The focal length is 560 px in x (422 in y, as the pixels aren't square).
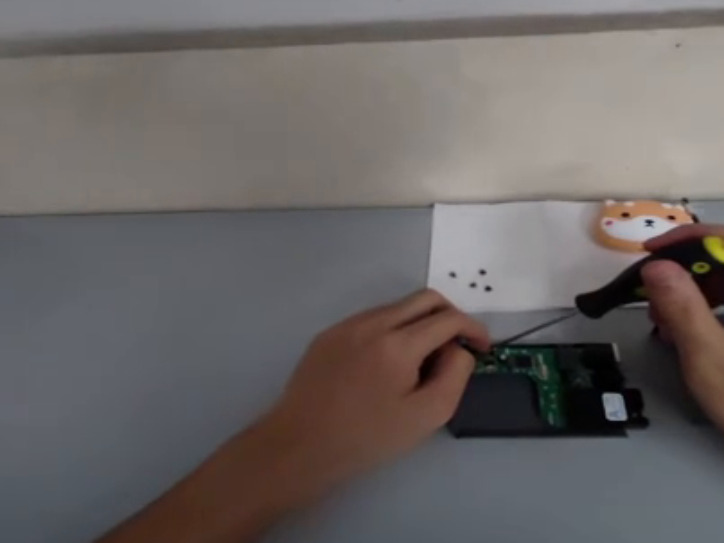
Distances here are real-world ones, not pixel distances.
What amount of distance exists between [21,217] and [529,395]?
44.7 centimetres

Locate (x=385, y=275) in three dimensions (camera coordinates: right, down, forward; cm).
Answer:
(1.8, 0.3, 39.6)

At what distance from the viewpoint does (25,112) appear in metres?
0.402

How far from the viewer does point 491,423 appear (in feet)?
1.040

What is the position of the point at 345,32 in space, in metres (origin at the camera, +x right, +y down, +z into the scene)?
(-0.010, -0.186, 0.317)

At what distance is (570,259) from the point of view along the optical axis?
0.378 meters

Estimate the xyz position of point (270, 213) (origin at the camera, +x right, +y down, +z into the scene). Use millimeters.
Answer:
(-70, -62, 454)

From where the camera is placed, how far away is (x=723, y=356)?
0.219 metres

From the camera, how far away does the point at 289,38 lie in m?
0.323

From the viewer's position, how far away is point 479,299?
375mm

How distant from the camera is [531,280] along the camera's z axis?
37.3 centimetres

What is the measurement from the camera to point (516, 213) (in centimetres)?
41.7

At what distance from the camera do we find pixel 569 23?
0.932ft
